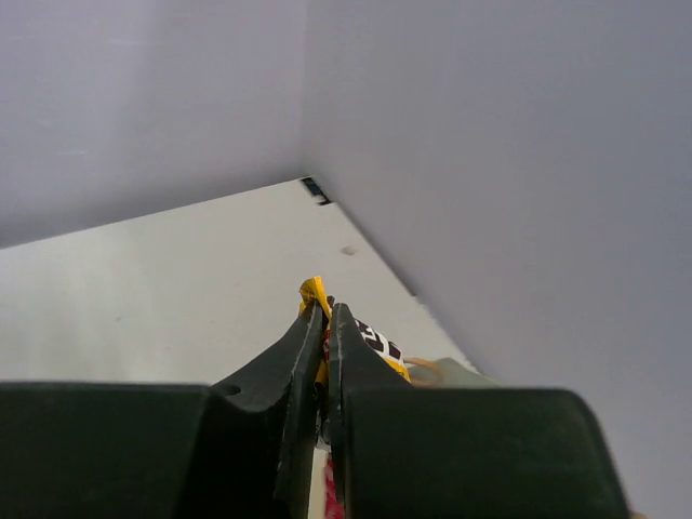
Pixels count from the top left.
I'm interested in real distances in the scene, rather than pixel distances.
range the spot at pixel (213, 237) to the spot at pixel (666, 205) - 74.5 cm
measured depth of the spot at pixel (285, 111) - 94.7 cm
the spot at pixel (254, 63) z-depth - 83.5 cm
the spot at pixel (647, 204)-the spot at pixel (213, 237) closer to camera - the spot at pixel (647, 204)
